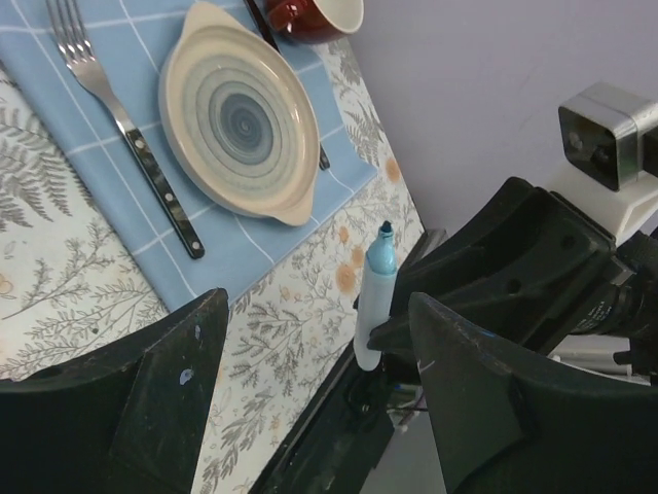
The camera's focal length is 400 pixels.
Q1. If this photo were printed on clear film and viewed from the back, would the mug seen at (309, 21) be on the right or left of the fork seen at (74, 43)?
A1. Left

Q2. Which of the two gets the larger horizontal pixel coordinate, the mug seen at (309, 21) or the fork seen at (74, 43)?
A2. The mug

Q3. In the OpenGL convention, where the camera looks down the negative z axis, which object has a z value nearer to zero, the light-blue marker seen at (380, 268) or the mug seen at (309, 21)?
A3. The light-blue marker

